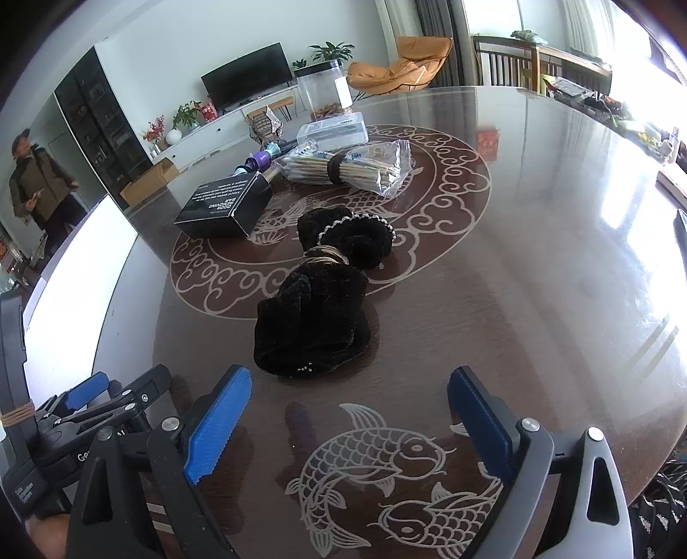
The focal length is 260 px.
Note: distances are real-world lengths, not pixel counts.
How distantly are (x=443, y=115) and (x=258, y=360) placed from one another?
0.425 m

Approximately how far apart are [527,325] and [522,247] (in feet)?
0.204

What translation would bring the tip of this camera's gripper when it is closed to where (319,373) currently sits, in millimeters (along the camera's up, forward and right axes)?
(-5, 6, -16)

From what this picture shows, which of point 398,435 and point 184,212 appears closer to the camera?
point 398,435

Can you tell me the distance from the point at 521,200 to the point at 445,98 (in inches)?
15.31

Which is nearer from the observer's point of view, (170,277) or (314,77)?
(170,277)

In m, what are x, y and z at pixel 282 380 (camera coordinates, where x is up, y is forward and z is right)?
(-0.047, 0.140, -0.036)

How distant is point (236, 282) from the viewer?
0.650 feet

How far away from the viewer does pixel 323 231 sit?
15.2 centimetres

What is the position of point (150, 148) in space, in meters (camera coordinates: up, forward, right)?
(1.664, 2.026, -2.227)

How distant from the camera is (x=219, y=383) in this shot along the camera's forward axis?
0.307 feet

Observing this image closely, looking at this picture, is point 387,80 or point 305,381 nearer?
point 305,381

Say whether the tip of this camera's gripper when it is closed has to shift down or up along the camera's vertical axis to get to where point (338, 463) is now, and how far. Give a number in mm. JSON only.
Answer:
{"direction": "down", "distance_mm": 42}

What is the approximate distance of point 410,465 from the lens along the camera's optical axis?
0.325ft

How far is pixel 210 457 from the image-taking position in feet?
0.217

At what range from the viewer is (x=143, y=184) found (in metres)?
1.978

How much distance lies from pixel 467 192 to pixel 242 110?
2.829 metres

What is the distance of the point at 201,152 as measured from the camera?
2258mm

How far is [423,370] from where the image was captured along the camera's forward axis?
0.410 feet

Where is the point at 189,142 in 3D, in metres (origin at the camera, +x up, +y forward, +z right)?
(1.648, 2.135, -1.708)

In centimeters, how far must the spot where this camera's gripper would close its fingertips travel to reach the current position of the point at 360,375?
0.7

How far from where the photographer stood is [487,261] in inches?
6.01

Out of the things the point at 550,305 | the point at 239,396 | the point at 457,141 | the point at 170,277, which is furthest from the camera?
the point at 457,141

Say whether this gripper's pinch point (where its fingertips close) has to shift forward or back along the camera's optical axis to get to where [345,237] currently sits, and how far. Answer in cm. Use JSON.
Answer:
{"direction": "forward", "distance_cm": 2.3}

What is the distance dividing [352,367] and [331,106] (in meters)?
0.447

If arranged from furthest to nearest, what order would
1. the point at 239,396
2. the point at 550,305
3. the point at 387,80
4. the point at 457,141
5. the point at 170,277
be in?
1. the point at 387,80
2. the point at 457,141
3. the point at 170,277
4. the point at 550,305
5. the point at 239,396

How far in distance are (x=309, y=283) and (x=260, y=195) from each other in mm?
153
